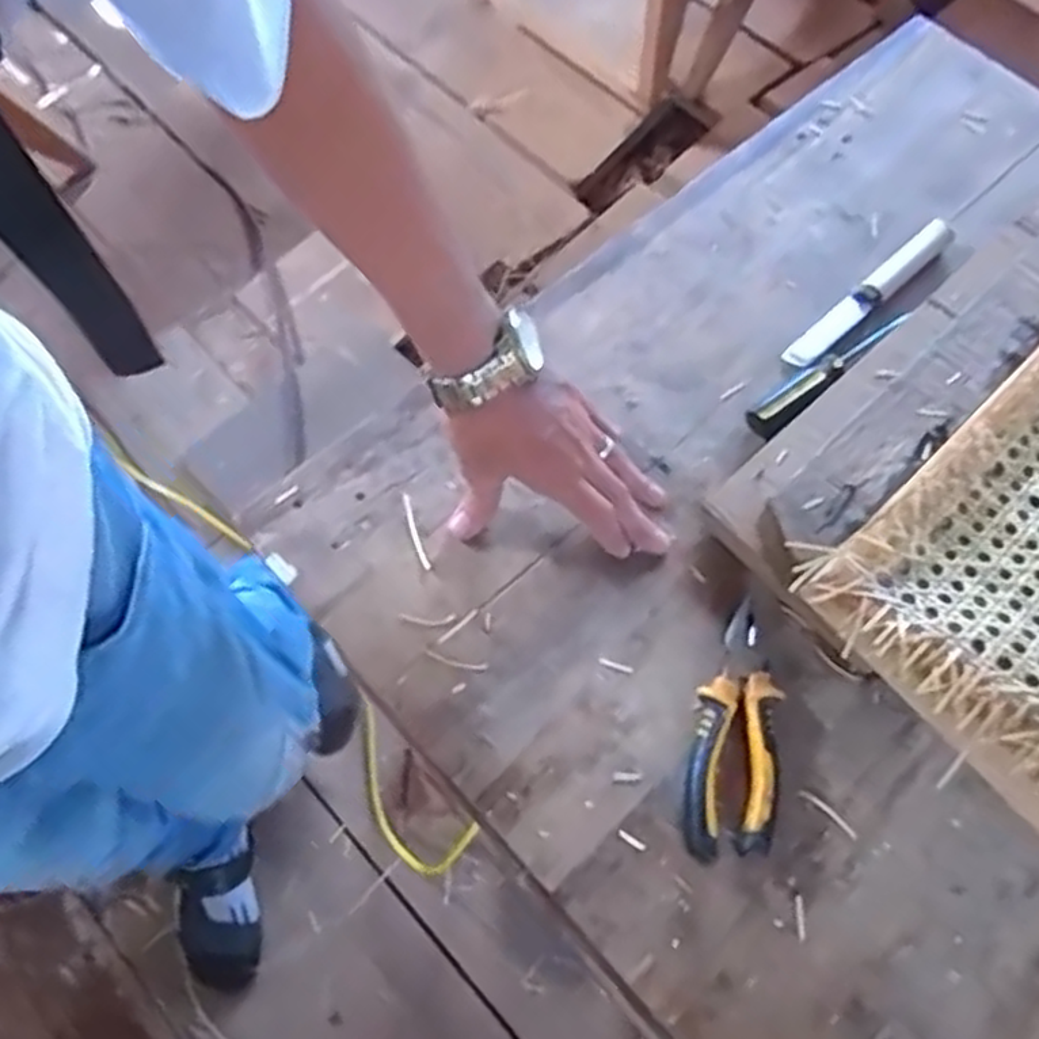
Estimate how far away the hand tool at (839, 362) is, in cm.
68.5
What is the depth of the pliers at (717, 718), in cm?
56.3
